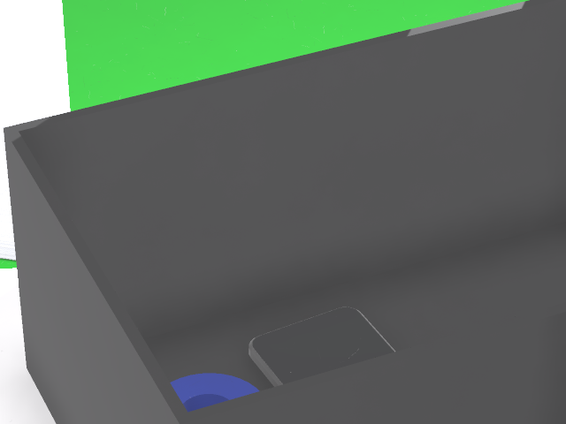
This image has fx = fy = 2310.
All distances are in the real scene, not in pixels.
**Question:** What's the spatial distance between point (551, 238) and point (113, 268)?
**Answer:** 29 cm

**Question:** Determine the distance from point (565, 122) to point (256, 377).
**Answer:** 25 cm

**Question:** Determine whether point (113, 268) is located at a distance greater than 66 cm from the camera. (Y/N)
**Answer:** Y

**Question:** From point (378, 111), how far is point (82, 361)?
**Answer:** 25 cm

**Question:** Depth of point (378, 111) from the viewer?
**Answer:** 134 cm

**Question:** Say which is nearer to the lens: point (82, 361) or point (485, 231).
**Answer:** Point (82, 361)

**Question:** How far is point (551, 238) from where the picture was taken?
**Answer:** 144 cm

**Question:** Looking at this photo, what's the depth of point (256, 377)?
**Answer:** 133 cm

